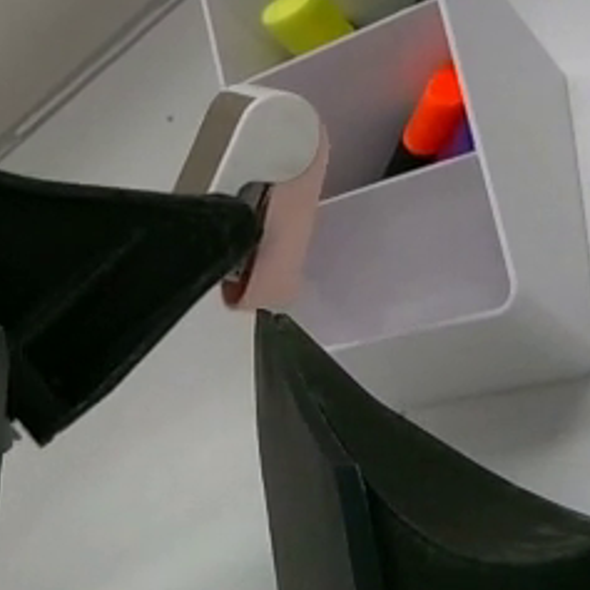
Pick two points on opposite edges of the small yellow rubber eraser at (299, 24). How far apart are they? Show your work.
Actual size ~ 2.6 cm
Endpoints: (279, 41), (332, 0)
Size in pixels = sqrt((332 - 279)**2 + (41 - 0)**2) = 67 px
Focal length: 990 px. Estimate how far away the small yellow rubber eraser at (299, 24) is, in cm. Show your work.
Depth = focal length * actual size / size in pixels = 990 * 2.6 / 67 = 38.4 cm
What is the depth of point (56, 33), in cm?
70.8
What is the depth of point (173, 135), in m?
0.595
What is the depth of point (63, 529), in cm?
51.4
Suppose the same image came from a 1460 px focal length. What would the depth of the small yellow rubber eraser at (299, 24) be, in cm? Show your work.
Depth = focal length * actual size / size in pixels = 1460 * 2.6 / 67 = 56.7 cm
